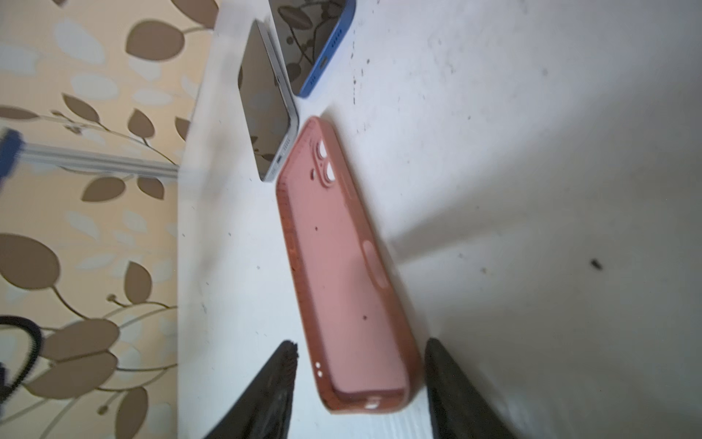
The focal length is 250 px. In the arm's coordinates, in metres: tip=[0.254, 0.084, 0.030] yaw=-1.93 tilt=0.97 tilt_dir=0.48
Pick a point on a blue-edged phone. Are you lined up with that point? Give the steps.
Blue-edged phone: at (313, 23)
Where the gripper would land if lowered vertically: (388, 341)
Offset right in the picture ≈ -0.057 m
Offset up in the picture ≈ 0.177 m
Picture right, in the arm's axes = (cos(yaw), sin(yaw)) = (cos(-1.93), sin(-1.93)) = (-0.352, -0.936)
Picture up, in the arm's axes = (-sin(yaw), cos(yaw)) = (0.936, -0.352)
Move = offset right * picture right + offset up * picture up = -0.057 * (-0.352, -0.936) + 0.177 * (0.936, -0.352) = (0.186, -0.009) m
Target = tip + move = (0.254, 0.084) + (0.186, -0.009) = (0.440, 0.075) m
Length of the move = sqrt(0.186^2 + (-0.009)^2) = 0.186 m
Lined up (within 0.02 m)? 0.186 >= 0.02, so no
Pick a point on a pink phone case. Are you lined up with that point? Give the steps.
Pink phone case: at (364, 354)
Where the gripper would land if lowered vertically: (388, 341)
Offset right in the picture ≈ -0.023 m
Offset up in the picture ≈ -0.014 m
Picture right, in the arm's axes = (cos(yaw), sin(yaw)) = (cos(-1.93), sin(-1.93)) = (-0.352, -0.936)
Picture up, in the arm's axes = (-sin(yaw), cos(yaw)) = (0.936, -0.352)
Move = offset right * picture right + offset up * picture up = -0.023 * (-0.352, -0.936) + (-0.014) * (0.936, -0.352) = (-0.005, 0.026) m
Target = tip + move = (0.254, 0.084) + (-0.005, 0.026) = (0.249, 0.110) m
Length of the move = sqrt((-0.005)^2 + 0.026^2) = 0.026 m
Lined up (within 0.02 m)? 0.026 >= 0.02, so no
